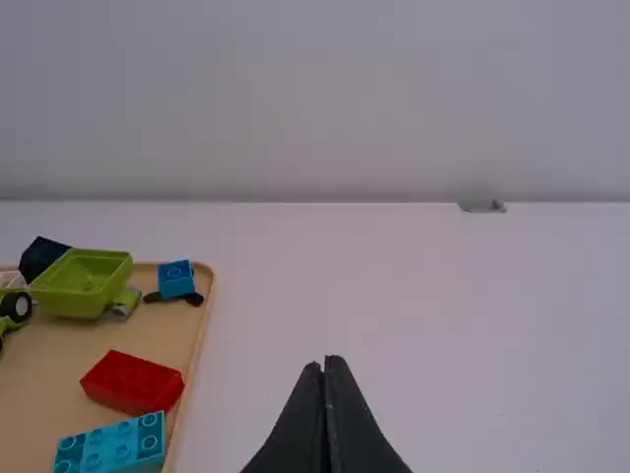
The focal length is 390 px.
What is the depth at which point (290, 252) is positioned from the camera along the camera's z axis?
0.46m

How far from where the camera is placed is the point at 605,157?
583 millimetres

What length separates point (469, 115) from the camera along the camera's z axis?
0.54 m

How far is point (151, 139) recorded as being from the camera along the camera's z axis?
536mm

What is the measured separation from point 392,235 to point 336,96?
20.2 centimetres

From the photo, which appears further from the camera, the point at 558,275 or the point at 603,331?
the point at 558,275

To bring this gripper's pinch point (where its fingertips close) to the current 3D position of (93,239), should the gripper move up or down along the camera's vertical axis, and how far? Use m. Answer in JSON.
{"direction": "up", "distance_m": 0.035}

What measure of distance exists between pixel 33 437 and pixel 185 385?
4.02 inches

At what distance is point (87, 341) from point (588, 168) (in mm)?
700

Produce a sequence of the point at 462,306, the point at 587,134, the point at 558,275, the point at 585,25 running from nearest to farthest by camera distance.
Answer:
1. the point at 462,306
2. the point at 558,275
3. the point at 585,25
4. the point at 587,134

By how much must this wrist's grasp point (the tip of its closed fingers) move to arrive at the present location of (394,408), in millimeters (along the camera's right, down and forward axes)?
(53, 93, 196)

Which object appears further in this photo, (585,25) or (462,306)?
(585,25)

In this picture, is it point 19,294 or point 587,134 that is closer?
point 19,294

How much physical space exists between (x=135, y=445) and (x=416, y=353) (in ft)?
0.73

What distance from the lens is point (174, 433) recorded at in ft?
0.85

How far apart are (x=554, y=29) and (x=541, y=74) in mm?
54

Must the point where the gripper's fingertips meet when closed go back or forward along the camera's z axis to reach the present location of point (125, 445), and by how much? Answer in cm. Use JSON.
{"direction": "forward", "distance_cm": 14.6}

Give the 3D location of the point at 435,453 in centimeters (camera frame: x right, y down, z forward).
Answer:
(7.7, 14.7, 26.2)

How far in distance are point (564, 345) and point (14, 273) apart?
547mm

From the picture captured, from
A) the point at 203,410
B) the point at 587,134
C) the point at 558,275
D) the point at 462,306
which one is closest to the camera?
the point at 203,410

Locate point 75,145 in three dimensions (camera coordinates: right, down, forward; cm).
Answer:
(-34.8, -13.3, 53.4)

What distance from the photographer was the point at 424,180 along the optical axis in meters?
0.59

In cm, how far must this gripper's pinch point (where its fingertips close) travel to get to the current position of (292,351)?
24.9

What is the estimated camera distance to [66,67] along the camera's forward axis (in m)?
0.48

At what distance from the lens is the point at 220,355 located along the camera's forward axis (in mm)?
329

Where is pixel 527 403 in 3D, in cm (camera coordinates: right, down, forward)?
(15.8, 12.7, 29.5)

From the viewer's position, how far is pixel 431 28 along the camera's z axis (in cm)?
47.8
